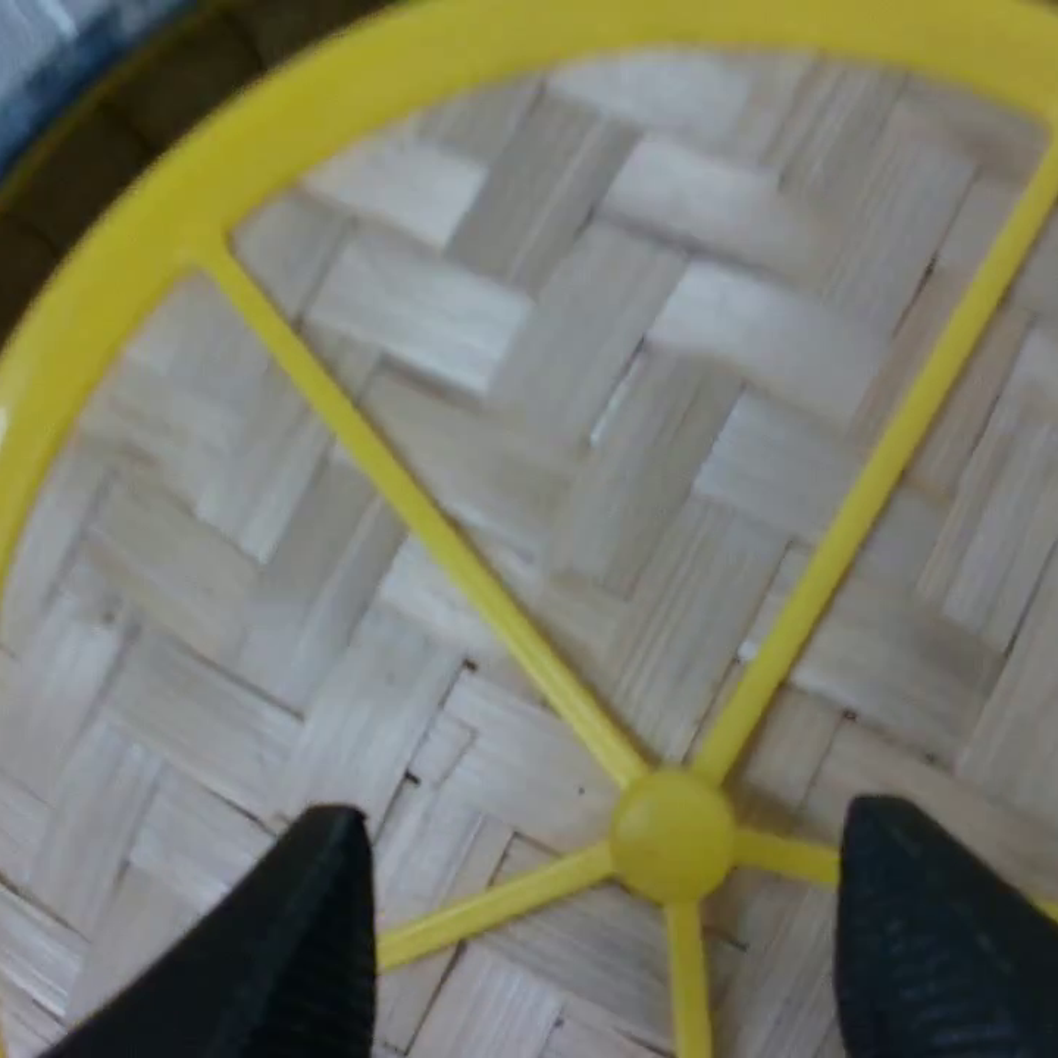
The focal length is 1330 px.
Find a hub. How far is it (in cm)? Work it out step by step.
Position in the image: (672, 833)
Endpoints: (638, 887), (707, 792)
Apparent size = √((707 - 638)² + (887 - 792)²) = 117 px
Real size ≈ 1.6 cm
Depth = focal length × real size / apparent size = 1330 × 1.6 / 117 = 18.2 cm
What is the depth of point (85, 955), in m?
0.201
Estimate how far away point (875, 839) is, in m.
0.105
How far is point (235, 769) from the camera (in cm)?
20.0
